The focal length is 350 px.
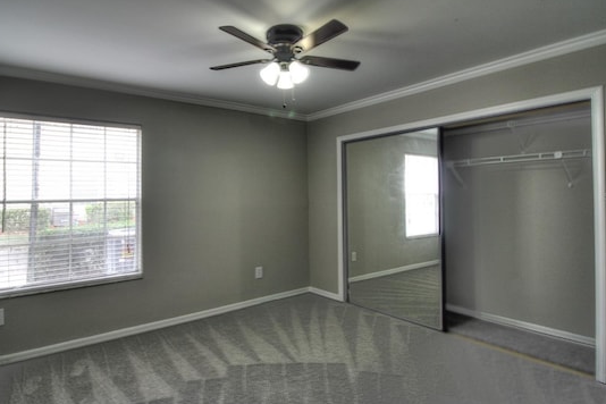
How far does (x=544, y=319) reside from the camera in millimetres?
3528

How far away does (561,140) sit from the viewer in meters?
3.40

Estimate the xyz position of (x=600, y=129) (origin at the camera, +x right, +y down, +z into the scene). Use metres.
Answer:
(2.09, -0.51, 2.59)

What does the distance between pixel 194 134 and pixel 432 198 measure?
2.66 m

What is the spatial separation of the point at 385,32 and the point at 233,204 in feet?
8.33

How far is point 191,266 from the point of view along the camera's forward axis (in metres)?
3.80

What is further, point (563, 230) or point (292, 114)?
point (292, 114)

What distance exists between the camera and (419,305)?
392cm

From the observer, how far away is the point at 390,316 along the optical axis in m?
3.95

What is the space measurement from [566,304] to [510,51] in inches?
92.4

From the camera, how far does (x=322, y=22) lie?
2200mm

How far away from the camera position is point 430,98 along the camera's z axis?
3.54m

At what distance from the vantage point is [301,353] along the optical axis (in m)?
3.00

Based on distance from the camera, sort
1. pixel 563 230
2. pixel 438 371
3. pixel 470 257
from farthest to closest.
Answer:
1. pixel 470 257
2. pixel 563 230
3. pixel 438 371

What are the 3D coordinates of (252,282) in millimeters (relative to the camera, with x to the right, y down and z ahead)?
(-635, 989, 4308)

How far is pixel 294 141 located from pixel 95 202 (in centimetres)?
257

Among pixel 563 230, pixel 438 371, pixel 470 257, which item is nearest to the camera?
pixel 438 371

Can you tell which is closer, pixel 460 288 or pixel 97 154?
pixel 97 154

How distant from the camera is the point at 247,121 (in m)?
4.28

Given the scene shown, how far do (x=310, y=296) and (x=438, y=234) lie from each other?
6.16ft

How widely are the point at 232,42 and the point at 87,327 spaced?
2.83m

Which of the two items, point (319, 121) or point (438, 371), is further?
point (319, 121)

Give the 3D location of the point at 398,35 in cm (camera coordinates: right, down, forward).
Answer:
(66, -116, 245)
